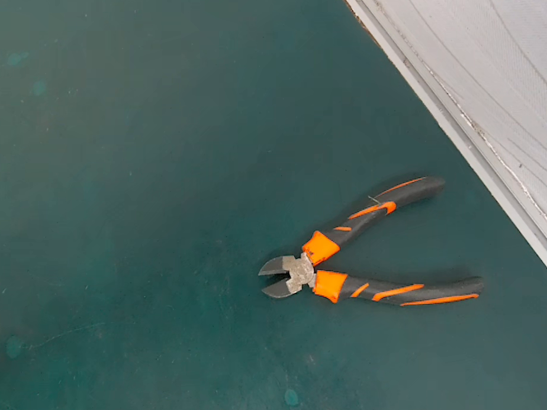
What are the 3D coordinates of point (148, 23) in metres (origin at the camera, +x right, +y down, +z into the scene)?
(-0.124, -0.167, 0.391)

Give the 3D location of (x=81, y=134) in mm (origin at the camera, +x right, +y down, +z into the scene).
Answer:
(-172, -59, 348)

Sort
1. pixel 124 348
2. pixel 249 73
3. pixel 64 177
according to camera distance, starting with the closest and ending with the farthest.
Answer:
1. pixel 124 348
2. pixel 64 177
3. pixel 249 73

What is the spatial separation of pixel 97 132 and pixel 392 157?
257mm

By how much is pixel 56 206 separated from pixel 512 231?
367 millimetres

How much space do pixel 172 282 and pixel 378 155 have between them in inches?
7.69

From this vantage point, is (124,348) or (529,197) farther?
(529,197)

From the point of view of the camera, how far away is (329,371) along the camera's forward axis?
0.287 m

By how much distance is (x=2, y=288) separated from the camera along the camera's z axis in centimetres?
29.8

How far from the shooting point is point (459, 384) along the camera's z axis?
28.7 centimetres

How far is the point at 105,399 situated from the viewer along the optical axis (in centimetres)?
27.4

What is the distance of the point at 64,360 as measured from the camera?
0.281m

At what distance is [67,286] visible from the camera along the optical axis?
11.83 inches

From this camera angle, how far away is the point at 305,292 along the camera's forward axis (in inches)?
12.02

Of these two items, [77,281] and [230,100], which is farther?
[230,100]

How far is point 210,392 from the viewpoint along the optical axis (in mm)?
278

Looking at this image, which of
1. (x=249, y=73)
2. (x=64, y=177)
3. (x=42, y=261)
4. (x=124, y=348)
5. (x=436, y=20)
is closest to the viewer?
(x=124, y=348)

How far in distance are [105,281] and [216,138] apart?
5.75 inches

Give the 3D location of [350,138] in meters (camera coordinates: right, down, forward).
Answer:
(0.064, -0.052, 0.352)

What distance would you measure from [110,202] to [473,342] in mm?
296

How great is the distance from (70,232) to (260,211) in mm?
158

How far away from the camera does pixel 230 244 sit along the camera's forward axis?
31.7 cm

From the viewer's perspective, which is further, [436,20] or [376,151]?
[436,20]
